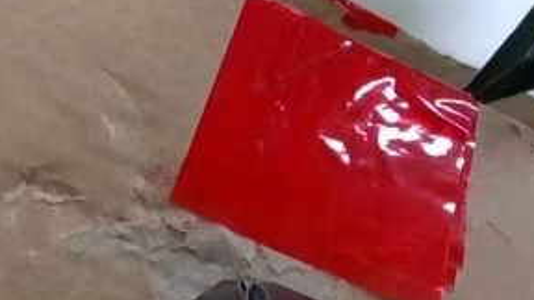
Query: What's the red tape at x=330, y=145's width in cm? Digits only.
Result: 4.8
